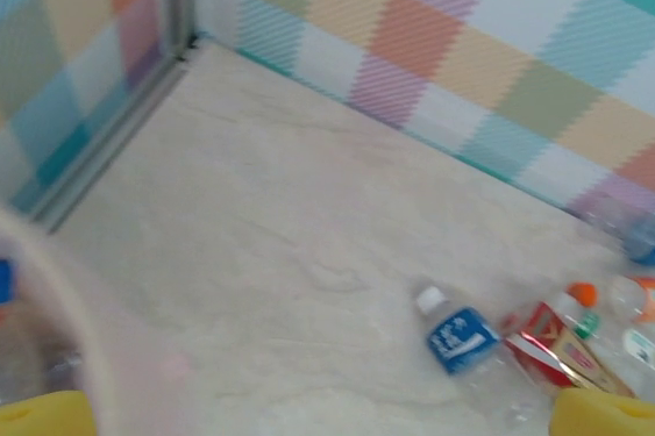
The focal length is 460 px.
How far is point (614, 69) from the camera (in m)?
0.478
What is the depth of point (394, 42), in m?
0.550
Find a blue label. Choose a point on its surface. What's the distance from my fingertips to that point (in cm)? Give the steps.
Where the fingertips would meet: pixel (321, 415), depth ~ 9.3 cm
Blue label: pixel (462, 340), depth ~ 45.7 cm
Ahead = object depth - fingertip depth = 45.7 - 9.3 = 36.4 cm
Right of the fingertips ~ 14.4 cm
Down from the fingertips ~ 6.3 cm
Distance = sqrt(ahead**2 + right**2 + down**2) = sqrt(36.4**2 + 14.4**2 + 6.3**2) = 39.6 cm
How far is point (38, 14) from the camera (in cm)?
40.5
